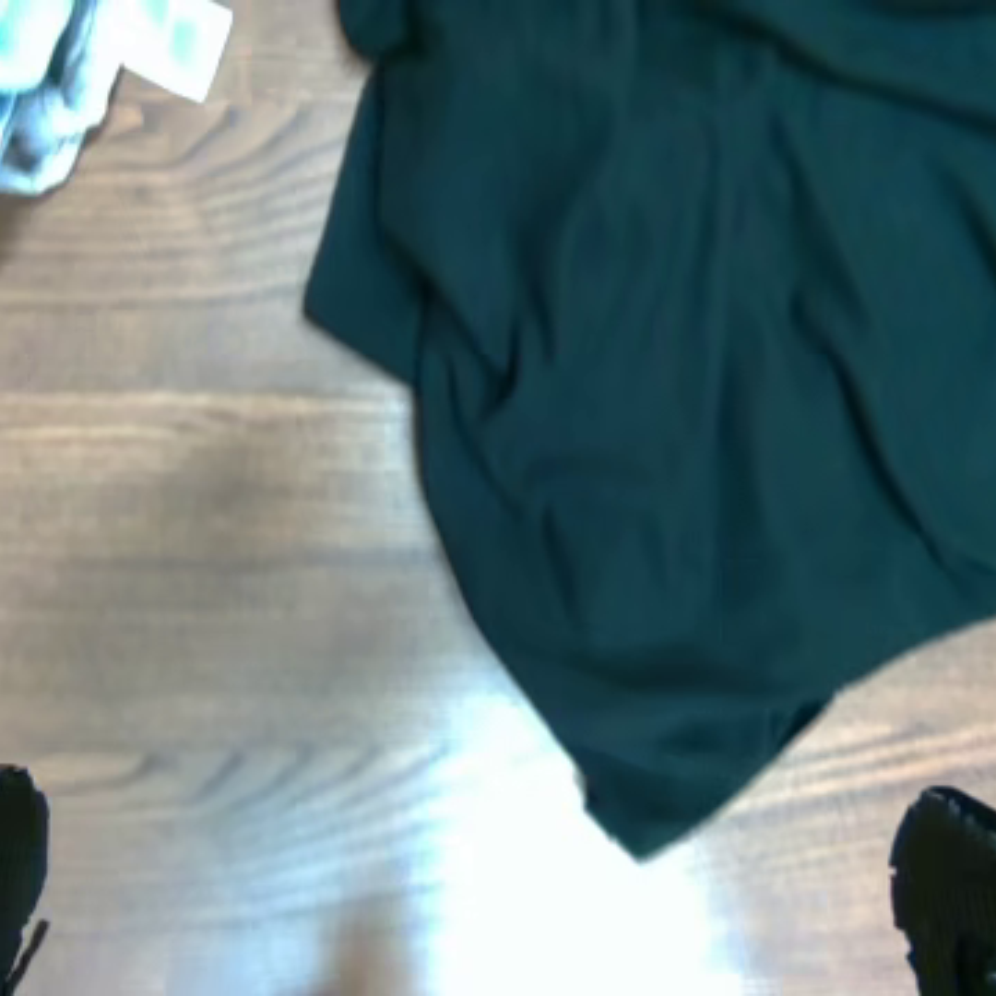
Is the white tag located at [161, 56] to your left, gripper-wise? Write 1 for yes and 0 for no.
1
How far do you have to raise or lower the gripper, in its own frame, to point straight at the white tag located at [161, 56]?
up: 7.4 cm
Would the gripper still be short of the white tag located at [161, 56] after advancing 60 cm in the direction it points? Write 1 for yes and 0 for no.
0
